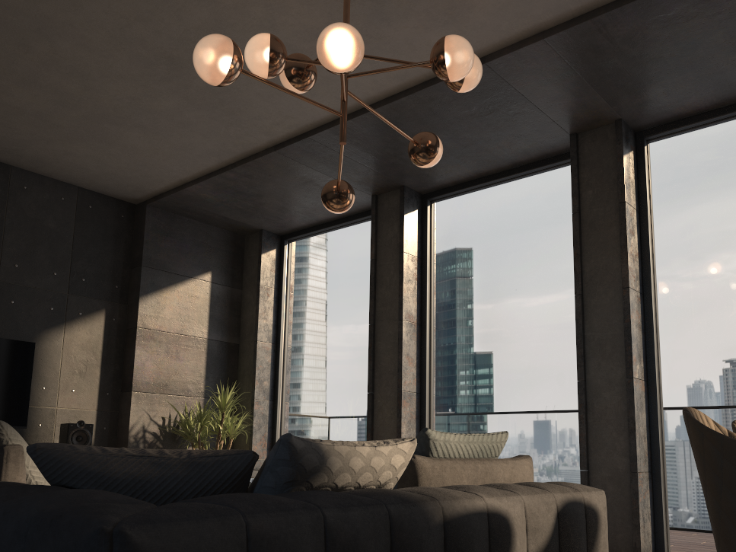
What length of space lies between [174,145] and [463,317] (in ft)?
8.90

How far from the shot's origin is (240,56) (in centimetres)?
269

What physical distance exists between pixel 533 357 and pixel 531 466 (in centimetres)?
264

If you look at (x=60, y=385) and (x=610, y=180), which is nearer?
(x=610, y=180)

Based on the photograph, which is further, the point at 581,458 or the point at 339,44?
the point at 581,458

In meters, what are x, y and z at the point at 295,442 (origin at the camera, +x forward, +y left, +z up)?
(1.55, 0.17, -0.39)

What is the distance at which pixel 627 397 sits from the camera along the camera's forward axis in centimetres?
430

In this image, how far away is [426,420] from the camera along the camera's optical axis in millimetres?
5619

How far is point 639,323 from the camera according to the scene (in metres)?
4.52

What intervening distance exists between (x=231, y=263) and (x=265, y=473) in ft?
19.1

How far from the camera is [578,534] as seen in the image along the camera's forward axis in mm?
2135

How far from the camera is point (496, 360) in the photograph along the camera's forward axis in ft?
17.5

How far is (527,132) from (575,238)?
2.82 ft

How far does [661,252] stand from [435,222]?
201 centimetres

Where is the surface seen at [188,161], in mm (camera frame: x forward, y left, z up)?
(5736, 1499, 945)

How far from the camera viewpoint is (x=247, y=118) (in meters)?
5.00

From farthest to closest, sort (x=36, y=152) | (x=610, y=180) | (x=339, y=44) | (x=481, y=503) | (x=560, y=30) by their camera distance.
1. (x=36, y=152)
2. (x=610, y=180)
3. (x=560, y=30)
4. (x=339, y=44)
5. (x=481, y=503)

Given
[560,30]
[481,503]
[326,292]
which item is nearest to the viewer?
[481,503]

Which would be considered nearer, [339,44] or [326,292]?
[339,44]

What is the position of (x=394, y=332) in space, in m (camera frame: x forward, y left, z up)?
(5.75, -0.23, -0.48)

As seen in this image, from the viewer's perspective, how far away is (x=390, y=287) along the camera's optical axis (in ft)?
19.3

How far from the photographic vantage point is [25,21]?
156 inches

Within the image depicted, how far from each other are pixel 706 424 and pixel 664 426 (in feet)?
8.90
